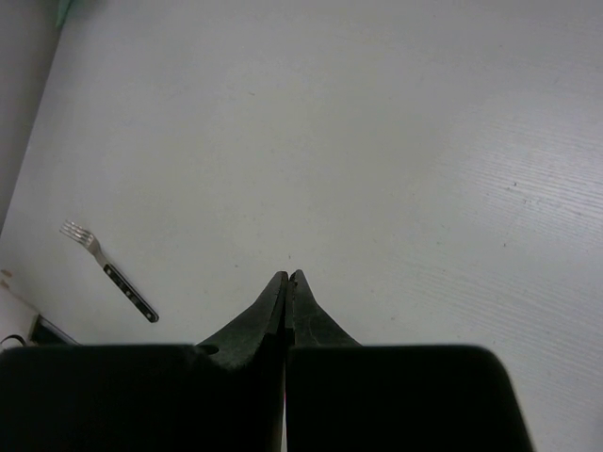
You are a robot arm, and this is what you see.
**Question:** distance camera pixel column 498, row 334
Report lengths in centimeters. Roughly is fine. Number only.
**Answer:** 35

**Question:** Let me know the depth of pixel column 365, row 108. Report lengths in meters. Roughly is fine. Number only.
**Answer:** 0.41

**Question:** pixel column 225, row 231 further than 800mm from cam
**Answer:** no

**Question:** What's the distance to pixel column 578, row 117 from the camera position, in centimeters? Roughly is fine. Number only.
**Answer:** 34

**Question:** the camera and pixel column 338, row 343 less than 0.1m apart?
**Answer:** yes

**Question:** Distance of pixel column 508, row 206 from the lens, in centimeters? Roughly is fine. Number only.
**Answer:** 35

